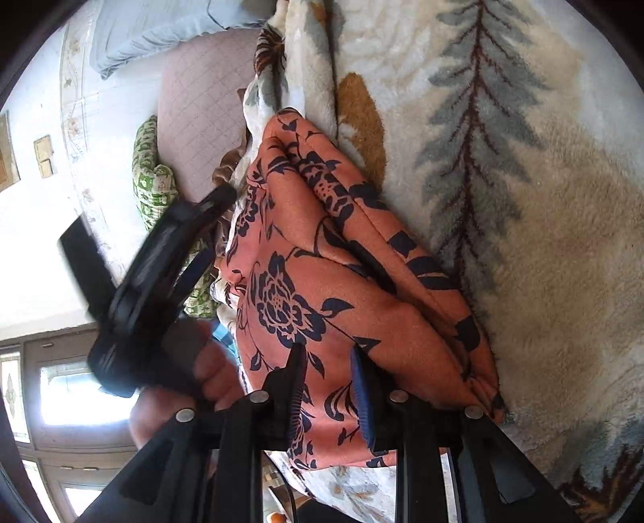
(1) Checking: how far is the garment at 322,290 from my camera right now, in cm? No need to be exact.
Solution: 12 centimeters
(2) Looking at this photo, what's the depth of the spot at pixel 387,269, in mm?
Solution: 112 millimeters
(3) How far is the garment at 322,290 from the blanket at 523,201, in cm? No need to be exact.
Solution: 10 centimeters
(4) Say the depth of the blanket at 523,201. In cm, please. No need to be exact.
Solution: 7 centimeters
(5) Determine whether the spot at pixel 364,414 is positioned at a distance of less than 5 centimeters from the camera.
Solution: No
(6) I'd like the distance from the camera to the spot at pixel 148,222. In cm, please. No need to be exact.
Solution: 49 centimeters
